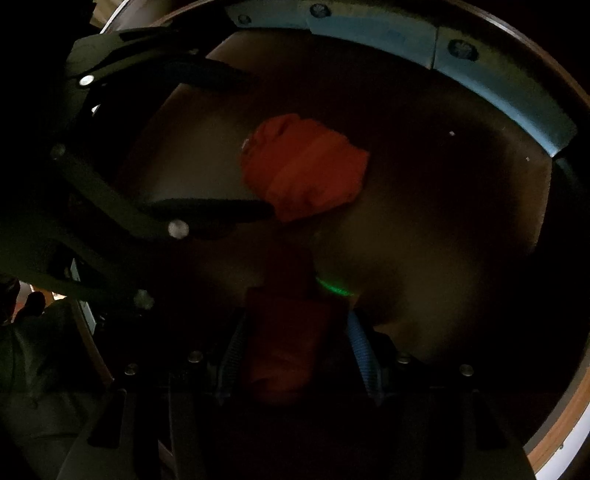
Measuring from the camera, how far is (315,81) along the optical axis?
13.3 centimetres

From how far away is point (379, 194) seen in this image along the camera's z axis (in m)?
0.115

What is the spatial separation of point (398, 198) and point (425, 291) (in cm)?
5.1

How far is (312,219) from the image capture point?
0.124 meters

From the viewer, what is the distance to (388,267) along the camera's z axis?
110 millimetres

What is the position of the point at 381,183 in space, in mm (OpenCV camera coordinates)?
(46, -39, 115)

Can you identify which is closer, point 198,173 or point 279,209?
point 279,209

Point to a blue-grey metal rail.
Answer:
[479, 70]

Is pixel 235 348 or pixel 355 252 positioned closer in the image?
pixel 235 348

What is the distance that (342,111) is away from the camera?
0.125m

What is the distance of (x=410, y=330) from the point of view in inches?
4.06

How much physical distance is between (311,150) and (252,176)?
0.035 m

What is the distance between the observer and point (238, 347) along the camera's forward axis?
0.312 ft

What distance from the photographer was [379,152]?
116mm

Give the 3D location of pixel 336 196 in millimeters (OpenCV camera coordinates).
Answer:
(20, -29, 112)

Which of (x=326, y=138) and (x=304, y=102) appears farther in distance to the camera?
(x=304, y=102)

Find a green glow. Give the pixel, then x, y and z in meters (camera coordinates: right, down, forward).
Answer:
(332,288), at (0.018, 0.018, 0.117)

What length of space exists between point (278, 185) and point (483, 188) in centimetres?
12.0

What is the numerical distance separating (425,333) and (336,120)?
0.136 m
